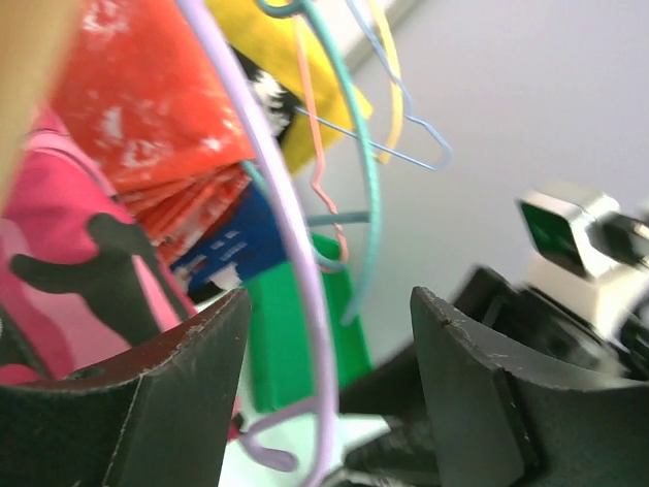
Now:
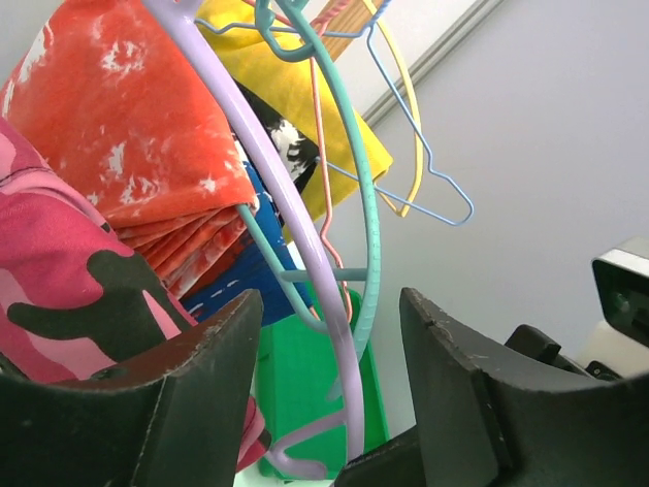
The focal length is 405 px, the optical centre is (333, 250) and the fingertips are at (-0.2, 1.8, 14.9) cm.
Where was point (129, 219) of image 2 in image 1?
[139, 181]
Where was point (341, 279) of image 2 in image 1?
[335, 220]
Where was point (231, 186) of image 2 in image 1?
[233, 143]
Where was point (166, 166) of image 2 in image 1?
[167, 128]
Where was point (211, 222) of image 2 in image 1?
[215, 178]
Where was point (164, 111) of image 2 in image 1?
[157, 73]
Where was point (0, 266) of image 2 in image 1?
[9, 218]
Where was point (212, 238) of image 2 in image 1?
[215, 193]
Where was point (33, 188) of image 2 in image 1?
[45, 148]
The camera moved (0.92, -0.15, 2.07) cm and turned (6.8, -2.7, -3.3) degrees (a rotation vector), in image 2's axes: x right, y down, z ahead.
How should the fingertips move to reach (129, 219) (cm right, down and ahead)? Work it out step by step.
Same point in image 1: (139, 181)
Lens distortion: small
Corrected for the turn = (139, 181) rotated by (-6.8, 2.7, 3.3) degrees = (167, 221)
Disparity in x = 167 − 129 = 38 px
Pixels from centre = 167 − 333 = -166 px
Depth = (focal length × move right − pixels from centre × move ahead) / disparity = (405 × 0.92 − (-166) × 2.07) / 38 = (372.6 − (-343.62)) / 38 = 716.22 / 38 = 18.8 cm
Right of the camera = (x − centre x) × depth / focal length = (129 − 333) × 18.8 / 405 = -9.5 cm
Down from the camera = (y − centre y) × depth / focal length = (219 − 250) × 18.8 / 405 = -1.4 cm
From the fingertips = (right, down, depth) − fingertips = (-9.5, -1.4, 18.8) − (-0.2, 1.8, 14.9) = (-9.3, -3.2, 3.9) cm
Between the fingers? no
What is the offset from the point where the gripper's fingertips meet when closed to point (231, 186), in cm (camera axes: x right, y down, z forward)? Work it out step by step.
Same point in image 1: (233, 143)
Lens distortion: small
Corrected for the turn = (233, 143) rotated by (-6.8, 2.7, 3.3) degrees = (260, 189)
Disparity in x = 260 − 231 = 29 px
Pixels from centre = 260 − 333 = -73 px
Depth = (focal length × move right − pixels from centre × move ahead) / disparity = (405 × 0.92 − (-73) × 2.07) / 29 = (372.6 − (-151.11)) / 29 = 523.71 / 29 = 18.1 cm
Right of the camera = (x − centre x) × depth / focal length = (231 − 333) × 18.1 / 405 = -4.6 cm
Down from the camera = (y − centre y) × depth / focal length = (186 − 250) × 18.1 / 405 = -2.9 cm
From the fingertips = (right, down, depth) − fingertips = (-4.6, -2.9, 18.1) − (-0.2, 1.8, 14.9) = (-4.4, -4.7, 3.2) cm
Between the fingers? no
